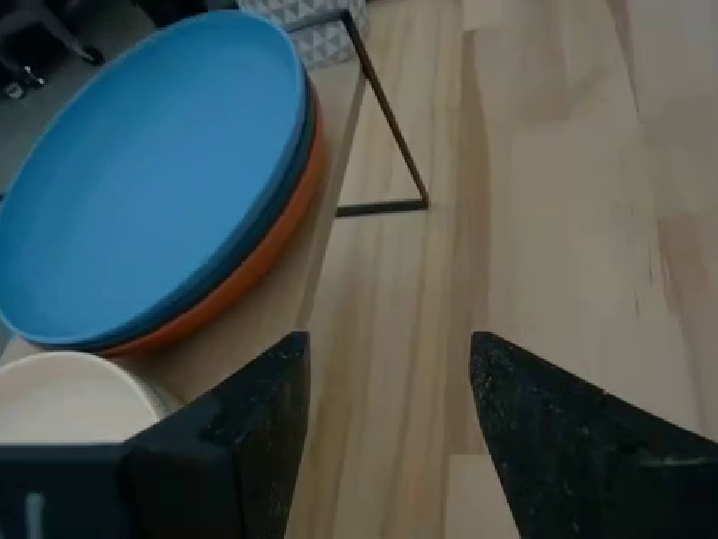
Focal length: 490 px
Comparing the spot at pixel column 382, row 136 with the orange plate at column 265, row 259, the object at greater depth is the spot at pixel column 382, row 136.
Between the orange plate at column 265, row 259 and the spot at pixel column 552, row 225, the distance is 23.0 cm.
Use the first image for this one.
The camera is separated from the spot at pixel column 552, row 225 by 34.6 cm.
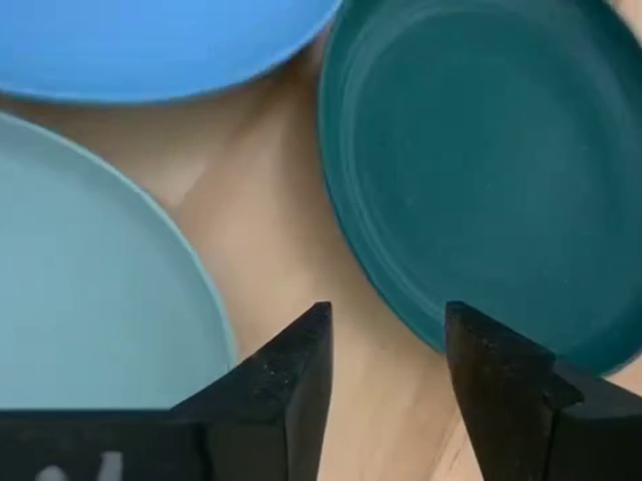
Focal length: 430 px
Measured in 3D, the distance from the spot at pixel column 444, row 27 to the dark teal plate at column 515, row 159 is 7.1 cm.
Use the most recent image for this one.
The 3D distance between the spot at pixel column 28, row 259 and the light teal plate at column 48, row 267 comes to 0.6 cm.
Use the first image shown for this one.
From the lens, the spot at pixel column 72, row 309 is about 21.6 cm away.
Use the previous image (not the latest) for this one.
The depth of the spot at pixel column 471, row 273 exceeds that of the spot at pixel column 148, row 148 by 9.1 cm.
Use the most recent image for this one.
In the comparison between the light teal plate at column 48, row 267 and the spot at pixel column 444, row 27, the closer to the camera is the light teal plate at column 48, row 267.
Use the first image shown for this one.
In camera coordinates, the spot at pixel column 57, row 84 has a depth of 264.6 cm.
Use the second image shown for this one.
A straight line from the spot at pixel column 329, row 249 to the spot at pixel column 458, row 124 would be 8.5 cm long.
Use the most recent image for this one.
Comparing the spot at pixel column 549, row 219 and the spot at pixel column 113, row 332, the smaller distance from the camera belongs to the spot at pixel column 113, row 332.
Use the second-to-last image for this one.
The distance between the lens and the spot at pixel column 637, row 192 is 33.4 cm.
